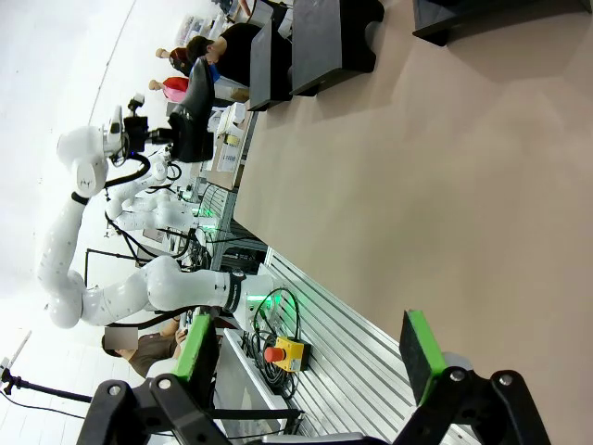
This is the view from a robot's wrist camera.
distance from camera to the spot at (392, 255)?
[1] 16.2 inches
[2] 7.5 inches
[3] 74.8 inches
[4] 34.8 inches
1

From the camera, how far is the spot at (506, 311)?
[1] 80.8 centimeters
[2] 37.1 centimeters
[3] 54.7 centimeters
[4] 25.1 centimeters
4

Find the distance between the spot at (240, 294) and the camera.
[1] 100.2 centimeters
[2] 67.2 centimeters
1

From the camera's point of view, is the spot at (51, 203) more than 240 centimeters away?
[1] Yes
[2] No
1

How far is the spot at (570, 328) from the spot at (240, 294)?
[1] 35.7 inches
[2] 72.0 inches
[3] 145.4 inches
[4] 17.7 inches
1

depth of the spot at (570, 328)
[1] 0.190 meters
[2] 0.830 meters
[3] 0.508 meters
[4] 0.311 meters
1

